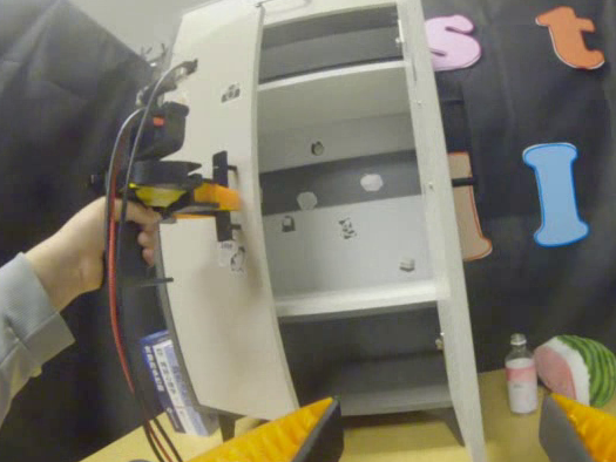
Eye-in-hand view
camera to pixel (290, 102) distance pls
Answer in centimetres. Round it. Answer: 74
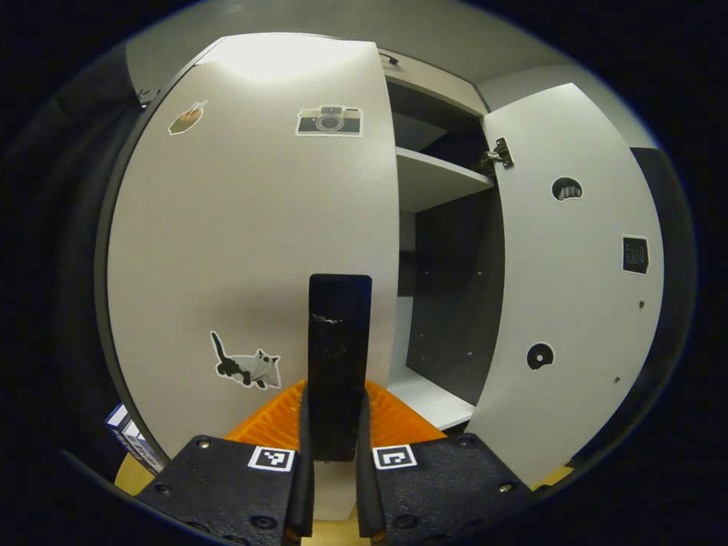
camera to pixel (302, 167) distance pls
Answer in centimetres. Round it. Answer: 16
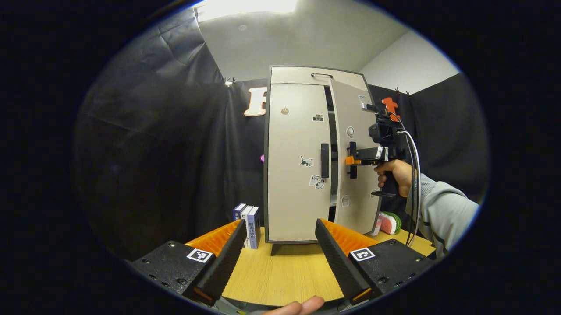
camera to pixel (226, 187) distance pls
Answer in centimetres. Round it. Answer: 94
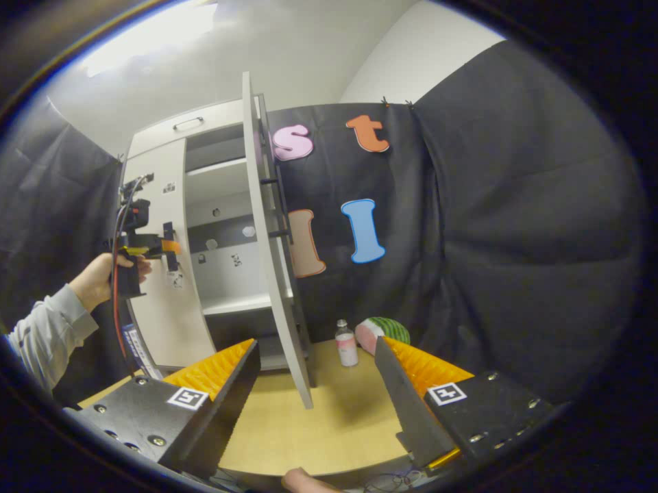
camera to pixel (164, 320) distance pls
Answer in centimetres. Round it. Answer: 48
